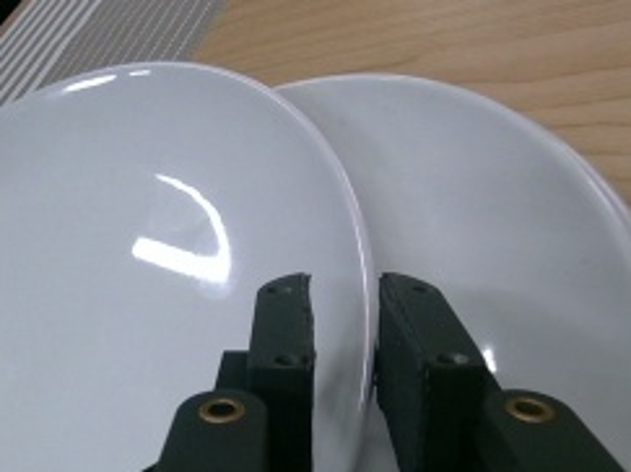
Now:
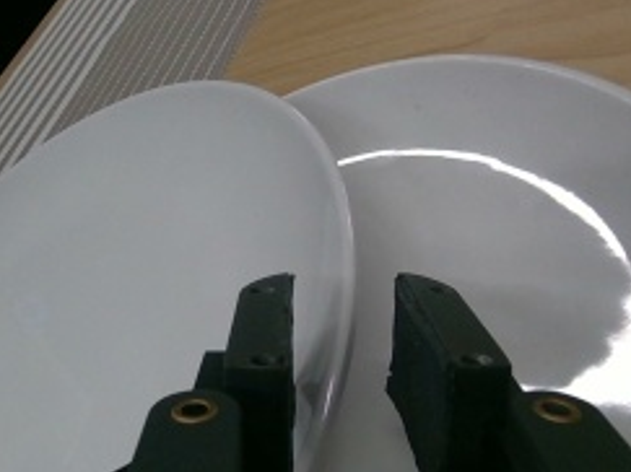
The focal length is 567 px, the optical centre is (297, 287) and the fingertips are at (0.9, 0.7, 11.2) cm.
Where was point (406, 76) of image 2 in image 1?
[333, 92]
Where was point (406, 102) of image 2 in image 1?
[332, 117]
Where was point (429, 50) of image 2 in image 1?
[366, 67]
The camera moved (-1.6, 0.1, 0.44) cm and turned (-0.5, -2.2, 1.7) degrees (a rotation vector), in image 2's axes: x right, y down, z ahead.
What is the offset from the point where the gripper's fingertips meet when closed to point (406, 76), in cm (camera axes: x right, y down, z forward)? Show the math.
In image 1: (333, 92)
Lens distortion: small
Corrected for the turn = (333, 92) rotated by (0.5, 2.2, -1.7) degrees = (349, 85)
Disparity in x = 349 - 406 = -57 px
Pixels from centre = 349 - 297 = 52 px
Depth = (focal length * move right - pixels from centre * move ahead) / disparity = (567 * (-1.6) - 52 * 0.44) / (-57) = (-907.2 - 22.88) / (-57) = -930.08 / (-57) = 16.3 cm
Right of the camera = (x - centre x) * depth / focal length = (406 - 297) * 16.3 / 567 = 3.1 cm
Down from the camera = (y - centre y) * depth / focal length = (76 - 287) * 16.3 / 567 = -6.1 cm
From the fingertips = (right, down, depth) - fingertips = (3.1, -6.1, 16.3) - (0.9, 0.7, 11.2) = (2.2, -6.8, 5.1) cm
Between the fingers? no
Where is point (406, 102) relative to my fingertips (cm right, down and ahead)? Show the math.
In image 1: (332, 117)
Lens distortion: small
Corrected for the turn = (332, 117) rotated by (0.5, 2.2, -1.7) degrees = (349, 110)
Disparity in x = 349 - 406 = -57 px
Pixels from centre = 349 - 297 = 52 px
Depth = (focal length * move right - pixels from centre * move ahead) / disparity = (567 * (-1.6) - 52 * 0.44) / (-57) = (-907.2 - 22.88) / (-57) = -930.08 / (-57) = 16.3 cm
Right of the camera = (x - centre x) * depth / focal length = (406 - 297) * 16.3 / 567 = 3.1 cm
Down from the camera = (y - centre y) * depth / focal length = (102 - 287) * 16.3 / 567 = -5.3 cm
From the fingertips = (right, down, depth) - fingertips = (3.1, -5.3, 16.3) - (0.9, 0.7, 11.2) = (2.2, -6.0, 5.1) cm
Between the fingers? no
